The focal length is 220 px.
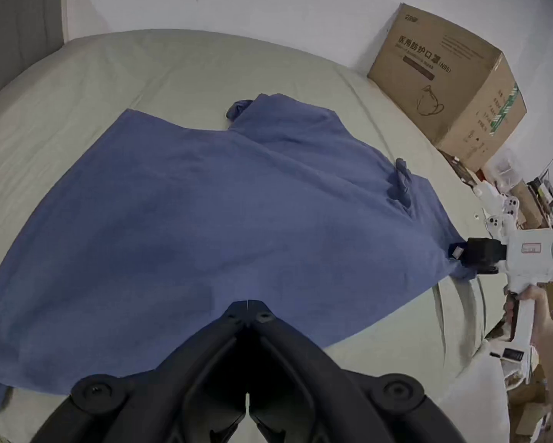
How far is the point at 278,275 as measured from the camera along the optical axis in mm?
198

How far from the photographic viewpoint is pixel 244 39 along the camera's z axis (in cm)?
66.6

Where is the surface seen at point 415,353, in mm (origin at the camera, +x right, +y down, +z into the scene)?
(171, 156, 199)

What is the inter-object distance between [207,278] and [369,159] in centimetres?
34.4

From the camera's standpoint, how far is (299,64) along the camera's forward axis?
621 millimetres

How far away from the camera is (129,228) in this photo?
16.8 cm

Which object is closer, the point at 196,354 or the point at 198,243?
the point at 196,354

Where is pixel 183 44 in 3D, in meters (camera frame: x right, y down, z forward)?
(-0.265, -0.544, 0.478)

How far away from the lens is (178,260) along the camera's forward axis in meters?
0.172

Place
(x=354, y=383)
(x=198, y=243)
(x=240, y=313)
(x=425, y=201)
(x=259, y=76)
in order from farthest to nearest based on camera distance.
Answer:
(x=259, y=76) → (x=425, y=201) → (x=198, y=243) → (x=240, y=313) → (x=354, y=383)

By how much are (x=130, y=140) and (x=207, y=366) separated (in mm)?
270

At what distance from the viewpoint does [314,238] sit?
9.22 inches

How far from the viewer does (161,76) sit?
1.078 ft

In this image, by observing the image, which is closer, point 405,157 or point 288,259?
point 288,259

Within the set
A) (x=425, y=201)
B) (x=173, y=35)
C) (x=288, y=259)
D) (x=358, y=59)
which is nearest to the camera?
(x=288, y=259)

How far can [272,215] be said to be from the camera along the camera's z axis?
0.231m

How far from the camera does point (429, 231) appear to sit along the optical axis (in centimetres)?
32.8

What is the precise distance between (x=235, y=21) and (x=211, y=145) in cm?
83.3

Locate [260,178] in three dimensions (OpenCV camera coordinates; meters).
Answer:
(-0.018, -0.051, 0.255)

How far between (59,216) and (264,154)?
0.256 m

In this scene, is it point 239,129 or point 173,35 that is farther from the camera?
point 173,35

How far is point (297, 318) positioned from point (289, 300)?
0.017 m

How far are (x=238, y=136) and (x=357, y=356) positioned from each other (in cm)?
29.9
